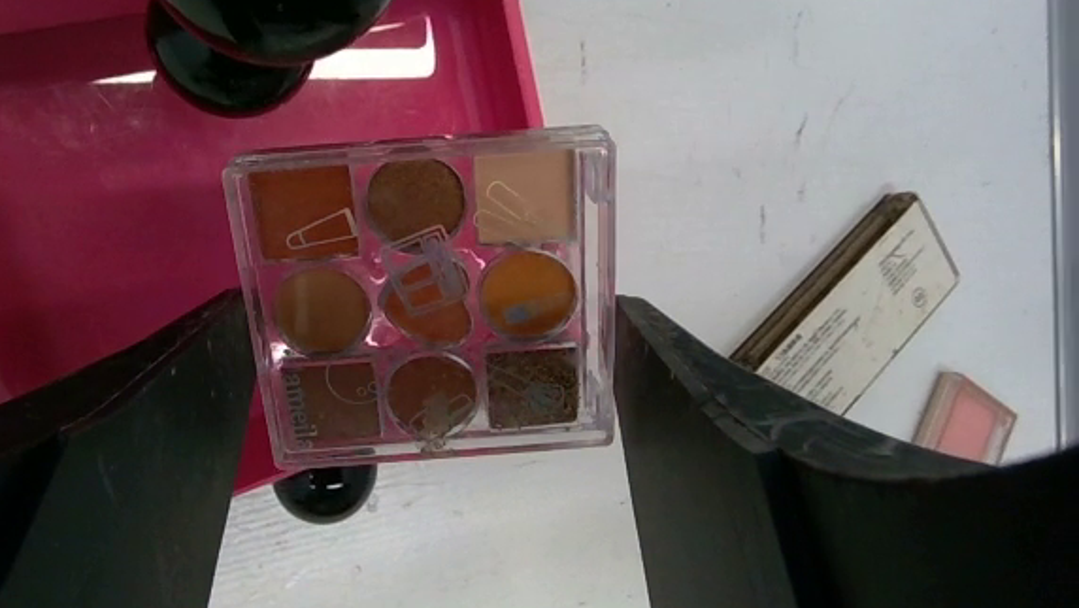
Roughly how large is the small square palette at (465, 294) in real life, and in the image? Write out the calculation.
True size ≈ 6.9 cm
Edge pixels: (249, 311), (612, 284)
Apparent size = √((612 - 249)² + (311 - 284)²) = 364 px
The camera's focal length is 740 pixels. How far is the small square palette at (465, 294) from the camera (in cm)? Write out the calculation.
Depth = focal length × true size / apparent size = 740 × 6.9 / 364 = 14.0 cm
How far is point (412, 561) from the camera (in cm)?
25.1
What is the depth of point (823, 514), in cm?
6.0
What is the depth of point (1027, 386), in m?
0.365
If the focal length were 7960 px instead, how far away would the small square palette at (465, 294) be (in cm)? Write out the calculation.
Depth = focal length × true size / apparent size = 7960 × 6.9 / 364 = 150.9 cm
